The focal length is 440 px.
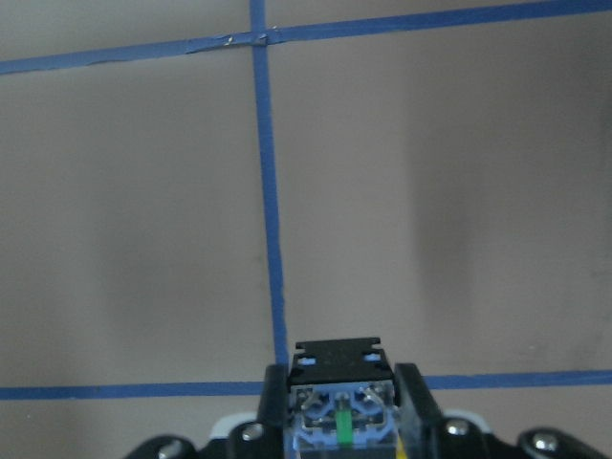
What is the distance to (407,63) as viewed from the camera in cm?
27.8

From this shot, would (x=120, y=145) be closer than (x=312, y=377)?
No

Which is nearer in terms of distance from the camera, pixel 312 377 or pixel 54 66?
pixel 312 377

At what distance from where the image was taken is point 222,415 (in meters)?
0.312

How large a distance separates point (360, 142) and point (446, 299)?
0.116m

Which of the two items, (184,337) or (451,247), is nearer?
(451,247)

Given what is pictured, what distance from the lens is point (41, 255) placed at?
0.314 meters

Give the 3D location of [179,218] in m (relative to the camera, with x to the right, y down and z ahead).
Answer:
(-0.087, -0.009, 0.302)

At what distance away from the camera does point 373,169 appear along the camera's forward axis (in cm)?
28.6

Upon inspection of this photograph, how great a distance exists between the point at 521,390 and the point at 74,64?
369mm

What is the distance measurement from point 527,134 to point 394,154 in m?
0.082

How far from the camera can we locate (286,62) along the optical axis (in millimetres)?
285

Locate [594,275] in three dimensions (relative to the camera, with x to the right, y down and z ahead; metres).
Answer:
(0.181, 0.028, 0.279)

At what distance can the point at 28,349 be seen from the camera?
0.323 metres

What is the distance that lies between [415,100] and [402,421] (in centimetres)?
20.1

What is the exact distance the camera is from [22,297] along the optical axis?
319 millimetres

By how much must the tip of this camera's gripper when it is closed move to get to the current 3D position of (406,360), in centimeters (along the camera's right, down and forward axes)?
(5.4, 2.9, 13.5)

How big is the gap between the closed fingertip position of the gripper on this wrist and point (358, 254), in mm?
140

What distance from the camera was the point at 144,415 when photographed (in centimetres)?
31.8

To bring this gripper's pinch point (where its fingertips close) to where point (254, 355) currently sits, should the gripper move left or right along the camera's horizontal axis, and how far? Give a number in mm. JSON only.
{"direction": "left", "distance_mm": 48}

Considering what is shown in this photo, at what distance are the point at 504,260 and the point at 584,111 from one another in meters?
0.103

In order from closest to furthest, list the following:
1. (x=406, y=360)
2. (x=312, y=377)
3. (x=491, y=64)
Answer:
(x=312, y=377), (x=491, y=64), (x=406, y=360)

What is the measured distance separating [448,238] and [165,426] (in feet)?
0.777

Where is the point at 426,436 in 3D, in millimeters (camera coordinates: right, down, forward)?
(31, 53, 114)

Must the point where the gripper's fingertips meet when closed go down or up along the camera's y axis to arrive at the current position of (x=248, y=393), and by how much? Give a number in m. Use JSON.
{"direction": "down", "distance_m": 0.055}

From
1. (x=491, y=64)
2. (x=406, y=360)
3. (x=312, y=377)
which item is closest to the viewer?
(x=312, y=377)

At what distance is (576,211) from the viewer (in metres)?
0.276
